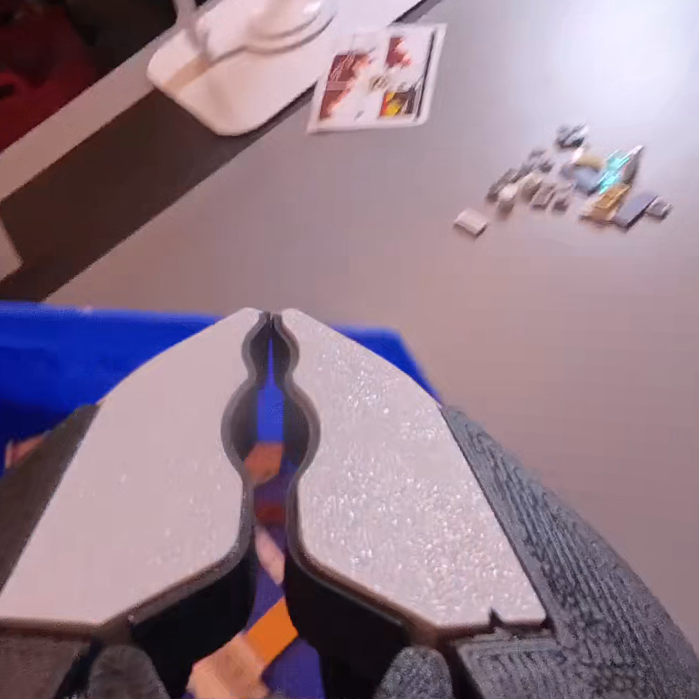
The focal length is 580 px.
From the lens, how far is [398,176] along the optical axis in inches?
14.67

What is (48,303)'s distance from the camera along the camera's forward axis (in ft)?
1.265

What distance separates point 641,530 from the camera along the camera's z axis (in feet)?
0.829

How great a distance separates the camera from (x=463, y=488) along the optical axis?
3.29 inches

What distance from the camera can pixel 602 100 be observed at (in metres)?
0.366

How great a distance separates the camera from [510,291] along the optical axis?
1.041ft

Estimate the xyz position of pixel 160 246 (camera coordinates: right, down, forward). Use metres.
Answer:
(-0.134, -0.073, 0.388)

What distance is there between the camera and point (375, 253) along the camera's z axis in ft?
1.140

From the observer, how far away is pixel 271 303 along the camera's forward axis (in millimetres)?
346

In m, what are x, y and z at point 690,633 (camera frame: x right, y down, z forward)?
(0.124, 0.106, 0.233)

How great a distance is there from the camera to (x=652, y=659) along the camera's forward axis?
65 millimetres

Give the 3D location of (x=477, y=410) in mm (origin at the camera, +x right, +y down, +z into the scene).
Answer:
(59, 29, 290)
